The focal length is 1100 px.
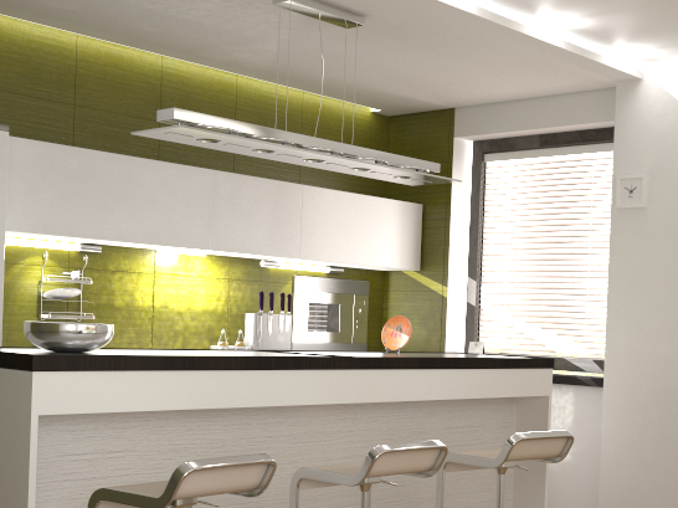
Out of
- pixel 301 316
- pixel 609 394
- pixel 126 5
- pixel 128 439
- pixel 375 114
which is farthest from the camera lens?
pixel 375 114

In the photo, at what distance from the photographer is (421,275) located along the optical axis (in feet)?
23.5

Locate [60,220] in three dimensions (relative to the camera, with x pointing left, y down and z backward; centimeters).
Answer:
(131, -15, -535)

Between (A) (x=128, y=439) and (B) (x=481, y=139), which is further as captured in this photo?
(B) (x=481, y=139)

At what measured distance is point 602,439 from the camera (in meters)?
5.98

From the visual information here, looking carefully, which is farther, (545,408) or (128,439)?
(545,408)

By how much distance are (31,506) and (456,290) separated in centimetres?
395

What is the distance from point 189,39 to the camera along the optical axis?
5700 mm

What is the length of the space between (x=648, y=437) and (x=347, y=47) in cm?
260

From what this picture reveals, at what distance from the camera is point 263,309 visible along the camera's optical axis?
666cm

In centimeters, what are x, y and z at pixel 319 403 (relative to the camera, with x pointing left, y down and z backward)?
(8, 61, -447)

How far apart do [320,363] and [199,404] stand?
0.62 meters

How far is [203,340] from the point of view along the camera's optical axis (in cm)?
634

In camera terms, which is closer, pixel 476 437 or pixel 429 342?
pixel 476 437

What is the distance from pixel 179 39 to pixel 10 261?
4.56 ft

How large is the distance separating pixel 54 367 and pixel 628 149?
11.8 ft

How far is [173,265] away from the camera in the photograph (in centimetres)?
621

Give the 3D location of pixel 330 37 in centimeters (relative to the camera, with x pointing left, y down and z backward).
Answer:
(3, -105, -551)

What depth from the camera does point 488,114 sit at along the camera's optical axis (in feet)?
22.6

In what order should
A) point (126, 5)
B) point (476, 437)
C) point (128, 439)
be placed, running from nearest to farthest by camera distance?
point (128, 439) → point (126, 5) → point (476, 437)

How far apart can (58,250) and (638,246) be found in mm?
3053

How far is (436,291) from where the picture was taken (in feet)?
23.2

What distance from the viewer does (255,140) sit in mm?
4488
